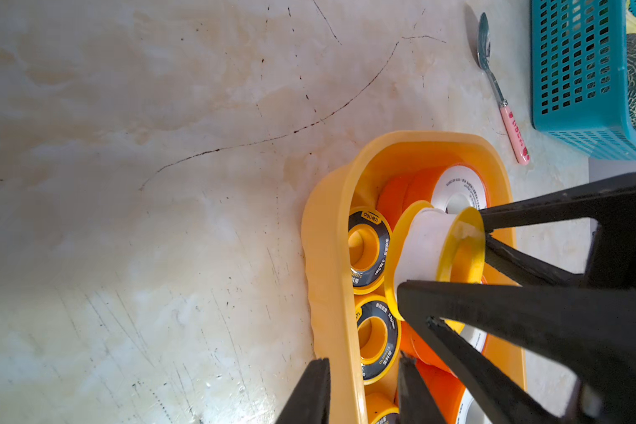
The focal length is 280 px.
Prompt: Check the distance from my fingertips to the spoon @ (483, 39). A rough figure will do.
Response: 34 centimetres

